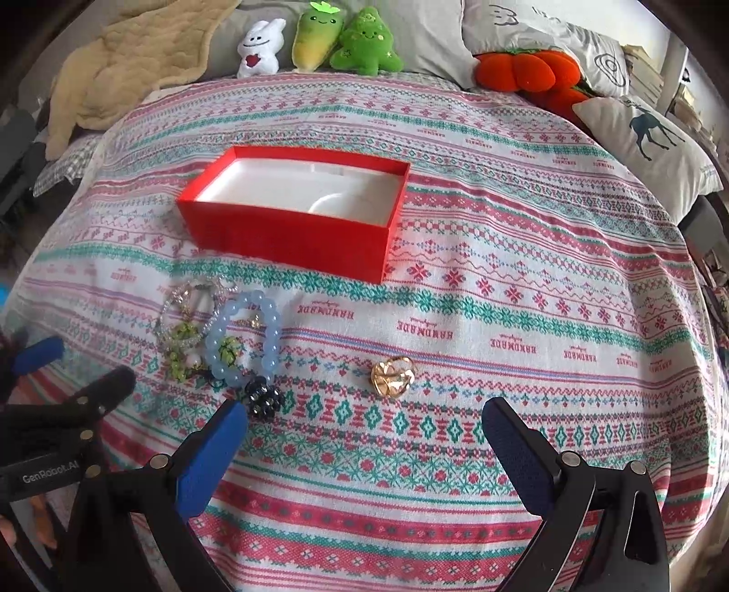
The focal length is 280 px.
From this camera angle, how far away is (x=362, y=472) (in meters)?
0.141

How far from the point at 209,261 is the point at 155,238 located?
9.1 cm

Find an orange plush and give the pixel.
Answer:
(523,68)

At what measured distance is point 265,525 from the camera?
0.390 feet

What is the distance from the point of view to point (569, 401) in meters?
0.171

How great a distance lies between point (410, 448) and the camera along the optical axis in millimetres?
154

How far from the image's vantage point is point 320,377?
176mm

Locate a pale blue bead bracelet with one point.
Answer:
[269,342]

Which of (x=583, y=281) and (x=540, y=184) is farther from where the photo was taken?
(x=540, y=184)

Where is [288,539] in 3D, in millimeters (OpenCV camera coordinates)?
(-43, 122, 118)

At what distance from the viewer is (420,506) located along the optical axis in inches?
5.26

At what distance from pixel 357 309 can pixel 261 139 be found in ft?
0.901

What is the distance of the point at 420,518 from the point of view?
13.0 cm

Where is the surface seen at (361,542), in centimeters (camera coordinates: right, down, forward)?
(-0.2, 12.5, 12.2)

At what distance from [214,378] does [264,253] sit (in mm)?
105

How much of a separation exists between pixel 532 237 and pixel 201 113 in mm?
563

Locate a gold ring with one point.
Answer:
[392,378]

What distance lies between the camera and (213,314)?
0.191m

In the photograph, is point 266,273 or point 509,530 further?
point 266,273

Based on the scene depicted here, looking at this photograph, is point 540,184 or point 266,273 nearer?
point 266,273
